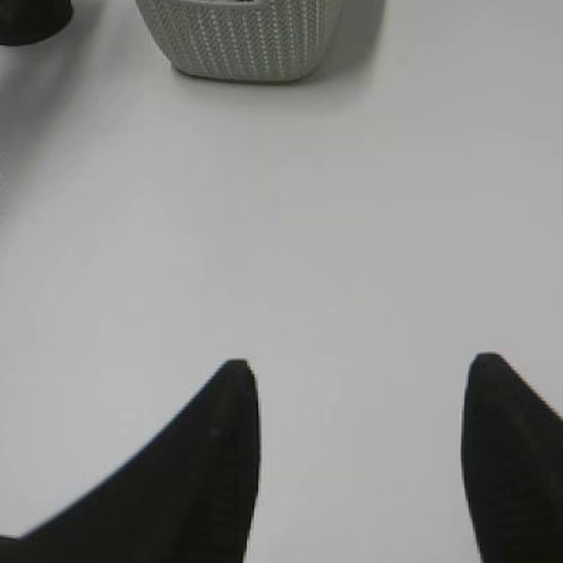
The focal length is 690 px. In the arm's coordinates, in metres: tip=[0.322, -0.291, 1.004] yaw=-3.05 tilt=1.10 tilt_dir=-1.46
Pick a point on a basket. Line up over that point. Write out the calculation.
Basket: at (267, 38)
Going straight down, the gripper lands: below the picture
Offset right in the picture: about -0.067 m
Offset up in the picture: about 0.372 m
Picture right, in the arm's axes = (cos(yaw), sin(yaw)) = (cos(-3.05), sin(-3.05)) = (-0.996, -0.091)
Picture up, in the arm's axes = (-sin(yaw), cos(yaw)) = (0.091, -0.996)
Move = offset right * picture right + offset up * picture up = -0.067 * (-0.996, -0.091) + 0.372 * (0.091, -0.996) = (0.101, -0.364) m
Goal = tip + move = (0.322, -0.291) + (0.101, -0.364) = (0.423, -0.655) m
Length of the move = sqrt(0.101^2 + (-0.364)^2) = 0.378 m
Lined up to begin with (within 0.02 m)? 0.378 >= 0.02, so no
